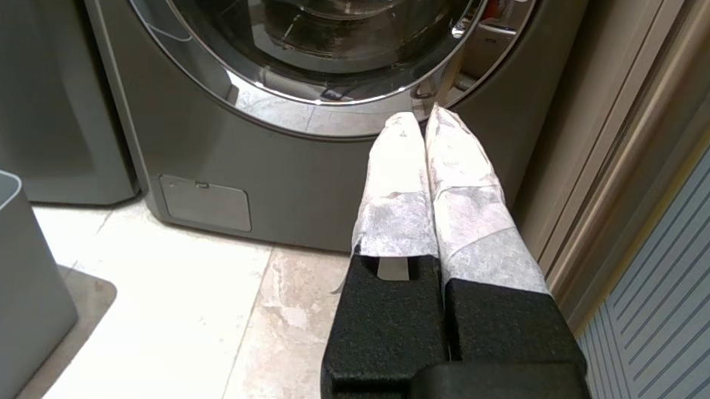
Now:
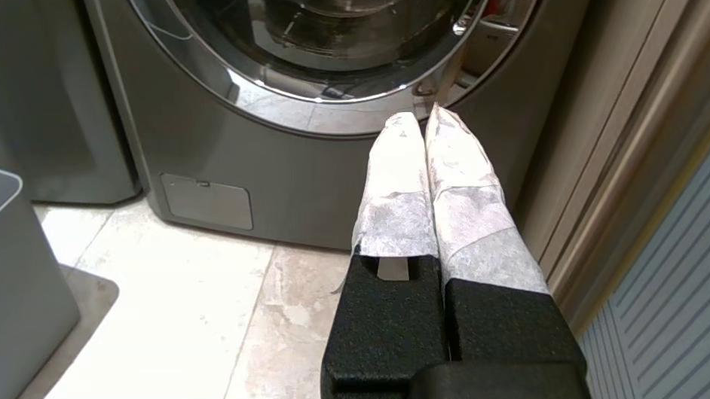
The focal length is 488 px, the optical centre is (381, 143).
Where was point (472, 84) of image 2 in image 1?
[470, 87]
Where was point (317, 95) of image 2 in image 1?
[316, 98]
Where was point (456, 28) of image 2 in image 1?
[455, 31]
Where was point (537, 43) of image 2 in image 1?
[535, 46]
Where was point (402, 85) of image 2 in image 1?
[400, 87]
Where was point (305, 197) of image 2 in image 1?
[304, 199]
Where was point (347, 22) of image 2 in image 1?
[346, 24]
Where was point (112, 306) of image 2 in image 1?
[110, 307]
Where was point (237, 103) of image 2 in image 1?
[237, 105]
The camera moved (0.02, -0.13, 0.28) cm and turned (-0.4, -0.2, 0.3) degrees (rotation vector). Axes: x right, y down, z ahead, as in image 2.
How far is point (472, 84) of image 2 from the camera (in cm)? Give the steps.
Same point in image 1: (470, 87)
Lens distortion: small
With the camera's turn undone = (470, 87) rotated by (0.4, 0.2, -0.3) degrees = (472, 83)
Disparity in y = 83 − 84 = -1 px, too small to triangulate
Depth by eye ≈ 67.6 cm
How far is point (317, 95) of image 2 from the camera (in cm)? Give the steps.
Same point in image 1: (316, 98)
Lens distortion: small
With the camera's turn undone = (316, 98) rotated by (0.4, 0.2, -0.3) degrees = (317, 95)
Disparity in x = 317 − 317 = 0 px, too small to triangulate
Depth by eye ≈ 69.3 cm
